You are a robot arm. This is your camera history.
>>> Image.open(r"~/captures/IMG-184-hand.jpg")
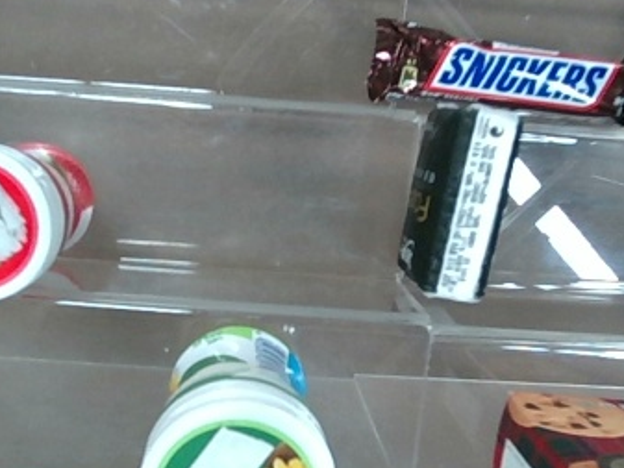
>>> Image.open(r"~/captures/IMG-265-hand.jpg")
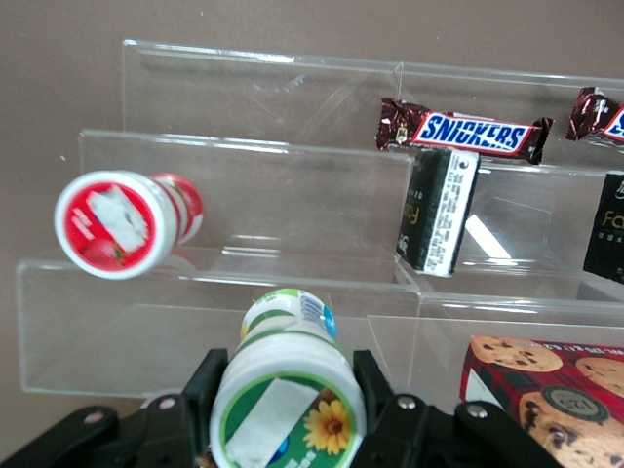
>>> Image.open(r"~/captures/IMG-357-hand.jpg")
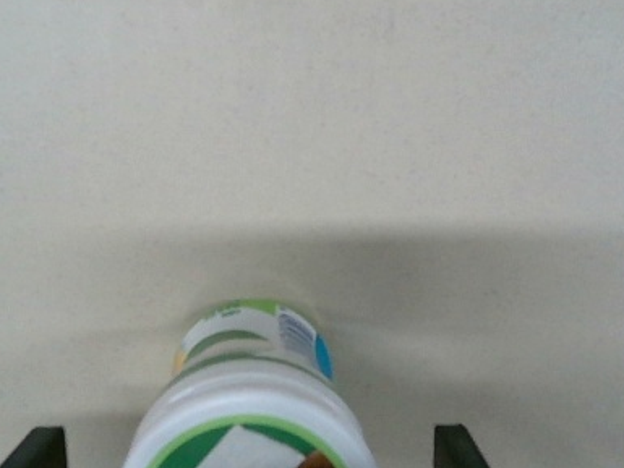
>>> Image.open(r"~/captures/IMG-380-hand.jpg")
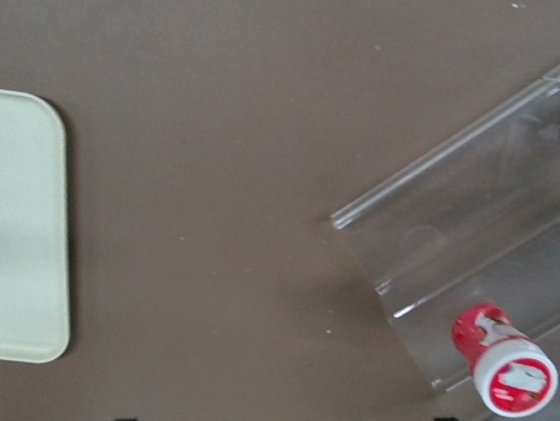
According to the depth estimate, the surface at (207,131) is 0.465 meters from the camera.
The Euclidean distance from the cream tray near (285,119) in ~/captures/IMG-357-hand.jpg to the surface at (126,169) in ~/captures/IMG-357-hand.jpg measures 0.053 meters.
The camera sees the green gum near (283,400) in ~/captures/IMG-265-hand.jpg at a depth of 0.124 meters.
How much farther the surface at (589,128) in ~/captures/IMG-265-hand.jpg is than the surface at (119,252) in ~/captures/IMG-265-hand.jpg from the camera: 0.124 meters.
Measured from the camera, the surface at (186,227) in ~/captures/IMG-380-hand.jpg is 0.487 meters away.
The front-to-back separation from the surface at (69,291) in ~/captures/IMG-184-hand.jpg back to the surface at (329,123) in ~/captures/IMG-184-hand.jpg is 0.112 meters.
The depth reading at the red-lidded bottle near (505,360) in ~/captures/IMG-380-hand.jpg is 0.320 meters.
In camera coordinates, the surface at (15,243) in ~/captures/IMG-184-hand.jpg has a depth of 0.235 meters.
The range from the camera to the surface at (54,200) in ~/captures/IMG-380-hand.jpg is 0.484 meters.
